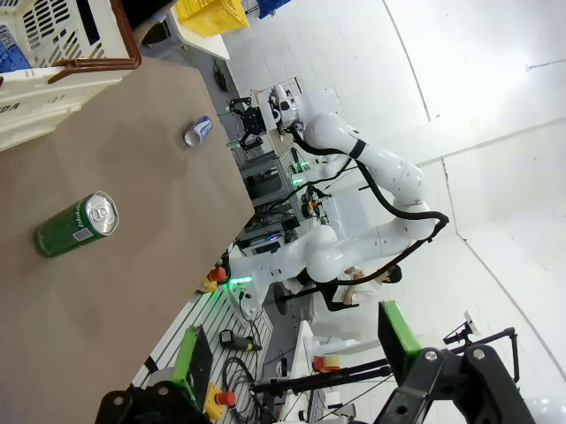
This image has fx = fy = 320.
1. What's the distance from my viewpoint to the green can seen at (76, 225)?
30.3 centimetres
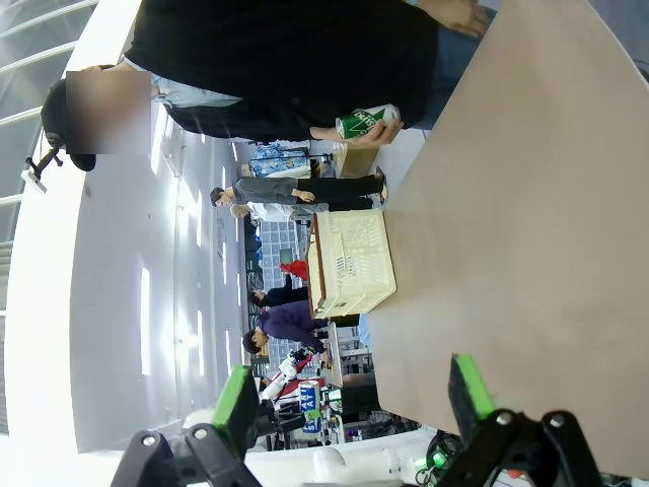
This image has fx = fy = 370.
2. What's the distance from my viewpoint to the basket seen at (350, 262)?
91.4 centimetres
